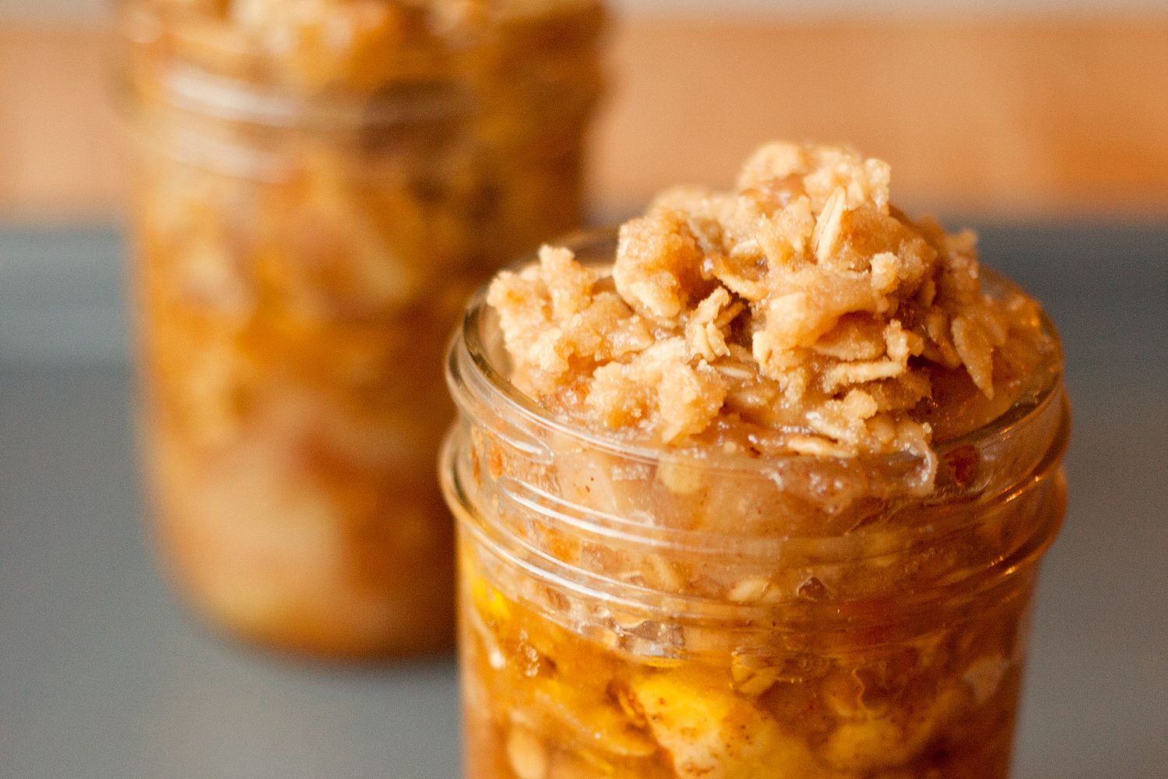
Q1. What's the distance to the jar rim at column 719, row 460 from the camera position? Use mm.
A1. The camera is 229 mm from the jar rim at column 719, row 460.

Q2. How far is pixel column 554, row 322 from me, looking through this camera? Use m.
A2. Estimated at 0.248 m.

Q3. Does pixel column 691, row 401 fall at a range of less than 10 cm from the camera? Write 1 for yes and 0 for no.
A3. 0

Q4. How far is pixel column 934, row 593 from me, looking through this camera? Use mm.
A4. About 240 mm.

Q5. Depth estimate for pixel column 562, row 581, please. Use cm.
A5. Approximately 24.4 cm.

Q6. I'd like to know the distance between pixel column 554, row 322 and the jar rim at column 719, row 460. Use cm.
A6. ~3.0 cm

